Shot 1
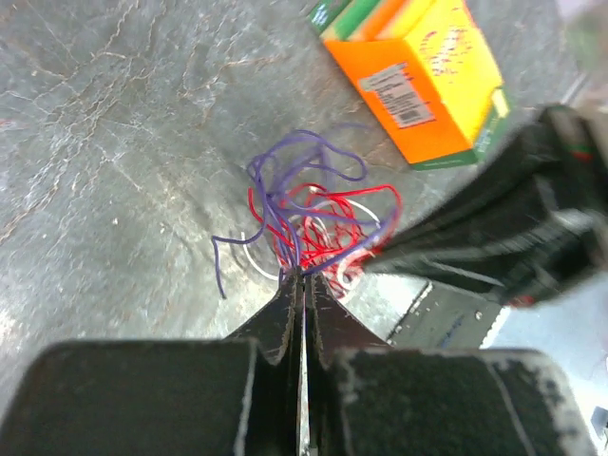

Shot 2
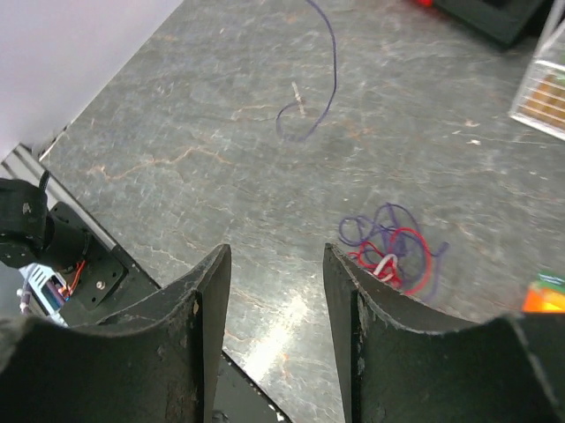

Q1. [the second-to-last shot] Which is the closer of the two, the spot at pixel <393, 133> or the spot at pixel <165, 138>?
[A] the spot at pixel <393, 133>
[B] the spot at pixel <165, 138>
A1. [B] the spot at pixel <165, 138>

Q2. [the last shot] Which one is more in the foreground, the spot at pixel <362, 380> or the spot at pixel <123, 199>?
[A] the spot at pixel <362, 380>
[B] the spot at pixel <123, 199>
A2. [A] the spot at pixel <362, 380>

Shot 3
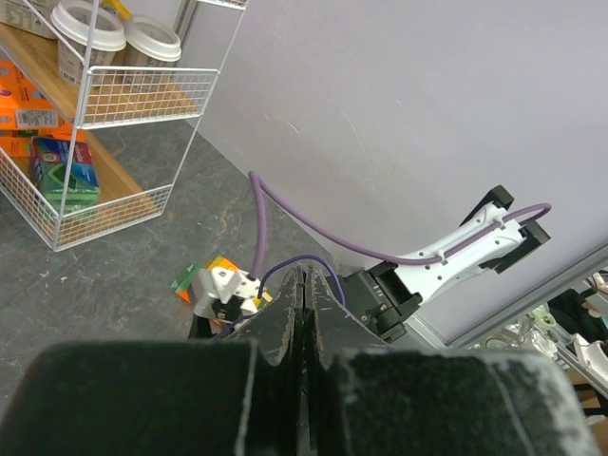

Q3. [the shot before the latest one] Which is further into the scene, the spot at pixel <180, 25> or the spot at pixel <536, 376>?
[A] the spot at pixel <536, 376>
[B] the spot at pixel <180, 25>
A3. [B] the spot at pixel <180, 25>

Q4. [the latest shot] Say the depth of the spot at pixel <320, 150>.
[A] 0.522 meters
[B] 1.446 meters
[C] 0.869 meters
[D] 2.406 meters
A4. [C] 0.869 meters

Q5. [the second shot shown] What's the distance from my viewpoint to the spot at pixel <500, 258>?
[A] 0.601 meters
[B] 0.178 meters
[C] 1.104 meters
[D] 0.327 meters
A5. [D] 0.327 meters

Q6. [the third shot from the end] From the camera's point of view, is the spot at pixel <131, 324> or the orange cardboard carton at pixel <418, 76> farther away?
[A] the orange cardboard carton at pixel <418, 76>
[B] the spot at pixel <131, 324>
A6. [A] the orange cardboard carton at pixel <418, 76>

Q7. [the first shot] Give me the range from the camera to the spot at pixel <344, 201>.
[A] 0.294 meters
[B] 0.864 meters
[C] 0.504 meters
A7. [A] 0.294 meters

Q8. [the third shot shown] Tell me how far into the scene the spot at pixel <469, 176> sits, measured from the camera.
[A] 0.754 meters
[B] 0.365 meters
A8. [A] 0.754 meters

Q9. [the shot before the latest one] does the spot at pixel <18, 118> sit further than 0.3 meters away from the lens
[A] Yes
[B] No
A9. [A] Yes

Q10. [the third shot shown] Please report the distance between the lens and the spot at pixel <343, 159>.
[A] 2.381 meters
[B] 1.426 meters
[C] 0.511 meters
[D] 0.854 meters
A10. [D] 0.854 meters

